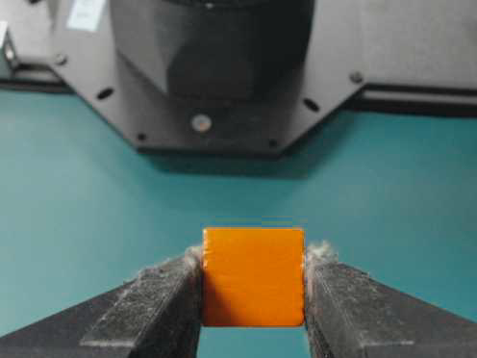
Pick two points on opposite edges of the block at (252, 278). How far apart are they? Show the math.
Real size ~ 2.5 cm
Edge pixels: (252, 228), (252, 326)
Size in the image = 326 - 228 = 98 px
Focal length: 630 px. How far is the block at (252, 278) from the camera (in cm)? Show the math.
Distance from the camera = focal length * real size / size in the image = 630 * 2.5 / 98 = 16.1 cm
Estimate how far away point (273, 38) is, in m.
0.323
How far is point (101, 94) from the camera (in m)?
0.352
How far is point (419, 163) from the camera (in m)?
0.376
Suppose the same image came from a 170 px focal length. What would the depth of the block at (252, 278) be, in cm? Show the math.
Distance from the camera = focal length * real size / size in the image = 170 * 2.5 / 98 = 4.3 cm
